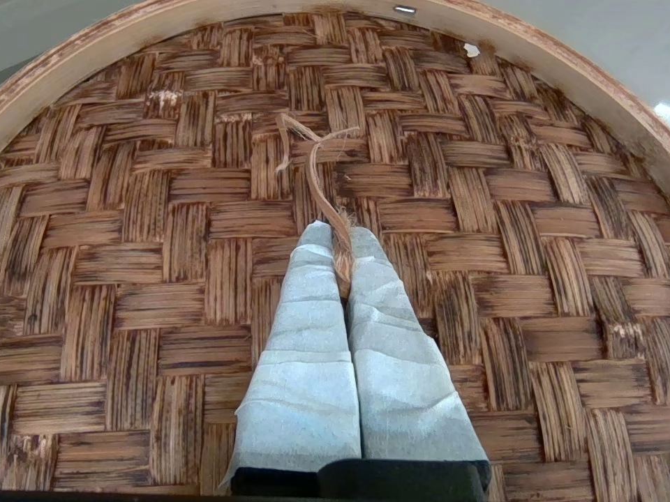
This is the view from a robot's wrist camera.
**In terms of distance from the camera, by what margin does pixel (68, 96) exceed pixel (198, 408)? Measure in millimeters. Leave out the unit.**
38

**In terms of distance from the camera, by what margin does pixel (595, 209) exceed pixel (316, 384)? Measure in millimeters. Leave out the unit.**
79

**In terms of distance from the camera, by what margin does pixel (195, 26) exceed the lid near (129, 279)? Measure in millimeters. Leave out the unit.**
47

